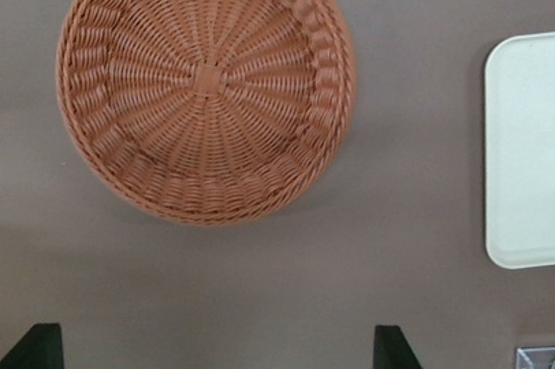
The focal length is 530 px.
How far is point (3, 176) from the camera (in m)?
0.60
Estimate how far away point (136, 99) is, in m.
0.57
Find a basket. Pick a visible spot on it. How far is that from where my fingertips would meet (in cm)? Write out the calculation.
Where the fingertips would meet: at (222, 332), depth ≈ 16.3 cm
Basket: at (205, 74), depth ≈ 55.9 cm
Forward = object depth − fingertip depth = 55.9 − 16.3 = 39.6 cm
Right of the fingertips ≈ -4.7 cm
Down from the fingertips ≈ -14.6 cm
Distance = √(forward² + right² + down²) = √(39.6² + (-4.7)² + (-14.6)²) = 42.5 cm
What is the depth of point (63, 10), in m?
0.56
